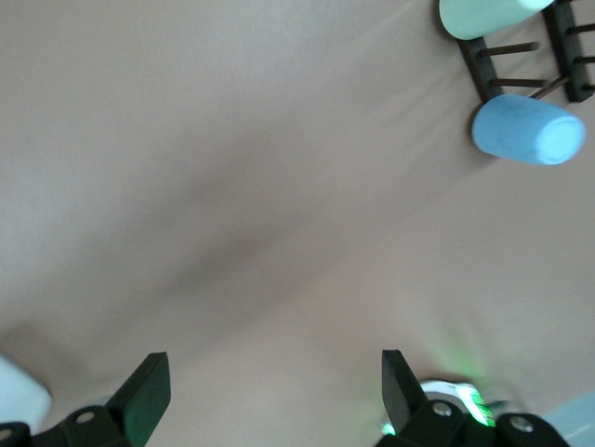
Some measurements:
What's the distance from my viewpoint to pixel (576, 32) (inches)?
Looks like 17.9 in.

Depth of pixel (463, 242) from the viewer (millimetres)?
I'd estimate 570 mm.

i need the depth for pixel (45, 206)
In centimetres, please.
47.7 cm or so.

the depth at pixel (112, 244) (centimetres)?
It's about 51.0 cm away.

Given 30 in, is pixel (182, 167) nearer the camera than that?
Yes

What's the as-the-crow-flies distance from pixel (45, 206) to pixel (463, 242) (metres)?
My estimate is 0.611 m.

